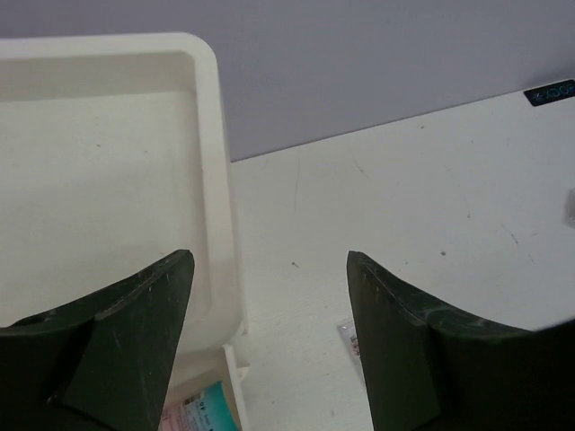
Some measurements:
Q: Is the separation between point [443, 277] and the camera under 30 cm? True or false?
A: False.
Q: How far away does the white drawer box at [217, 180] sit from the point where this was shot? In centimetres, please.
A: ~21.5 cm.
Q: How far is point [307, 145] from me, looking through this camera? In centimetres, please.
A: ~53.0 cm.
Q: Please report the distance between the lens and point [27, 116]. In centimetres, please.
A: ~23.8 cm.
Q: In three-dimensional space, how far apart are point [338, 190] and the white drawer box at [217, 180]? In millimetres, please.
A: ~316 mm.
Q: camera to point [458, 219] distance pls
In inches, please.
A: ~19.8 in.
